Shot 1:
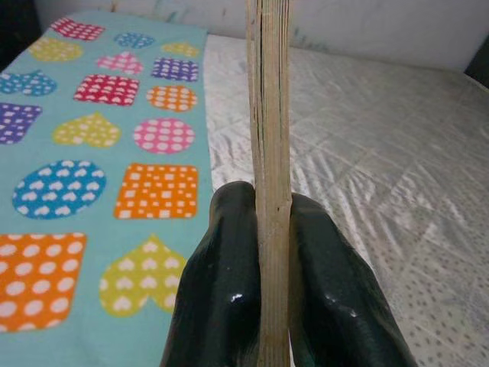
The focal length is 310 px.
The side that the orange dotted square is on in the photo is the left.
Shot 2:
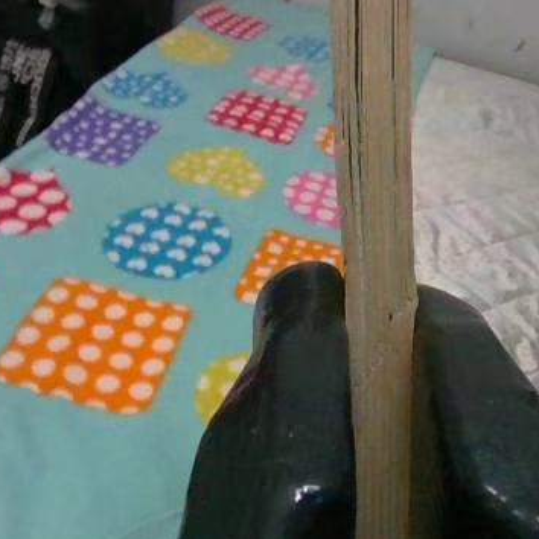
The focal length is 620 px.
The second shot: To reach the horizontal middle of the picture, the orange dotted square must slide right.
